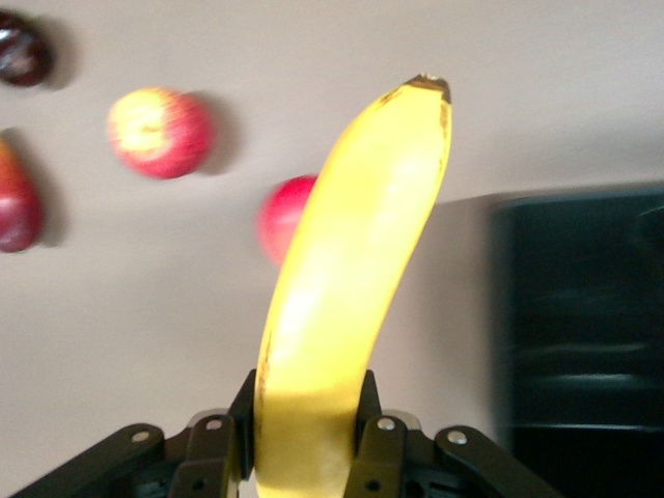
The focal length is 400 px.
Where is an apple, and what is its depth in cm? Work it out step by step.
Position in the image: (160, 127)
Edge pixels: (161, 87), (161, 178)
Size in the image = 178 - 87 = 91 px
Real size ~ 6.9 cm
Distance = focal length * real size / size in the image = 400 * 6.9 / 91 = 30.3 cm
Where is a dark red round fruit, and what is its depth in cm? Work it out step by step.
Position in the image: (26, 54)
Edge pixels: (26, 22), (26, 86)
Size in the image = 86 - 22 = 64 px
Real size ~ 5.2 cm
Distance = focal length * real size / size in the image = 400 * 5.2 / 64 = 32.5 cm
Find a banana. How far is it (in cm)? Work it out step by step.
Position in the image: (371, 199)
Edge pixels: (282, 266), (391, 301)
Size in the image = sqrt((391 - 282)**2 + (301 - 266)**2) = 114 px
Real size ~ 3.5 cm
Distance = focal length * real size / size in the image = 400 * 3.5 / 114 = 12.3 cm
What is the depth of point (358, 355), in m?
0.123
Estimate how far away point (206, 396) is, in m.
0.445
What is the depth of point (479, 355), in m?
0.371
